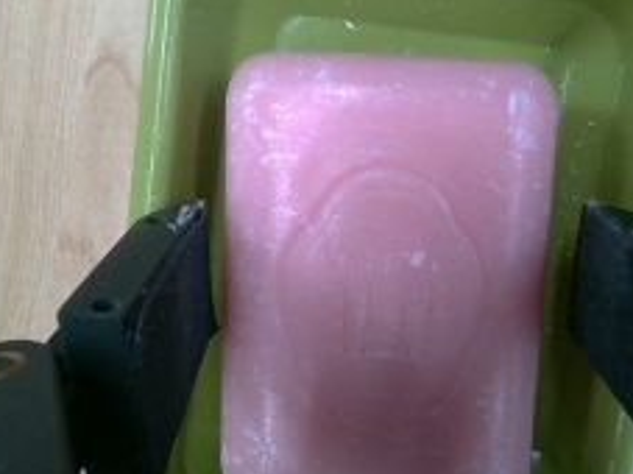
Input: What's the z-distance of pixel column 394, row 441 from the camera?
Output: Somewhere near 8.1 cm.
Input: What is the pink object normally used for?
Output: It is normally used with water for washing hands or the body.
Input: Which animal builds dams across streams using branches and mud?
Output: Beavers build dams across streams using branches and mud.
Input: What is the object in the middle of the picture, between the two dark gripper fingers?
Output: It is a pink bar of soap.
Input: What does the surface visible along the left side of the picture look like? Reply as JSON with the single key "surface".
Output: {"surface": "light wood grain"}
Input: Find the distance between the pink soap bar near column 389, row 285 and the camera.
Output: Depth: 7.8 cm.
